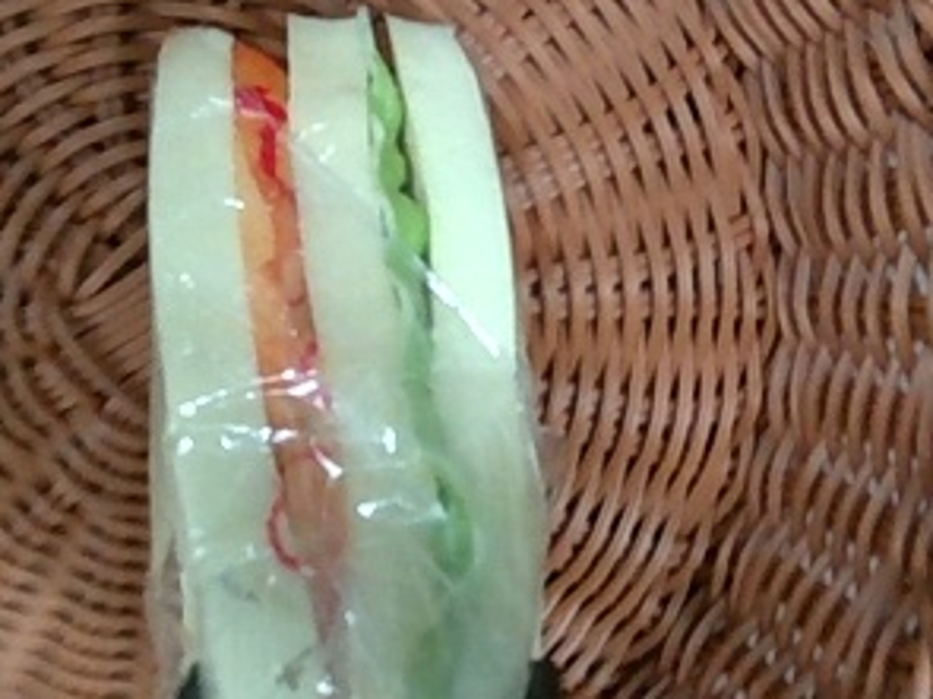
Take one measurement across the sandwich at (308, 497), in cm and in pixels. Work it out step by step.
True size ≈ 5.1 cm
Opposite edges: (153, 499), (542, 494)
Size in pixels = √((542 - 153)² + (499 - 494)²) = 389 px
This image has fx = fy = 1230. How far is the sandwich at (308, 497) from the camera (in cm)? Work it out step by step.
Depth = focal length × true size / size in pixels = 1230 × 5.1 / 389 = 16.1 cm
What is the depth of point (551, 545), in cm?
23.0
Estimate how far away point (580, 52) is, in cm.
21.8
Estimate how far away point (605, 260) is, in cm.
22.2
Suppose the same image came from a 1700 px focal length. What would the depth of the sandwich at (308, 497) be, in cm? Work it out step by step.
Depth = focal length × true size / size in pixels = 1700 × 5.1 / 389 = 22.3 cm
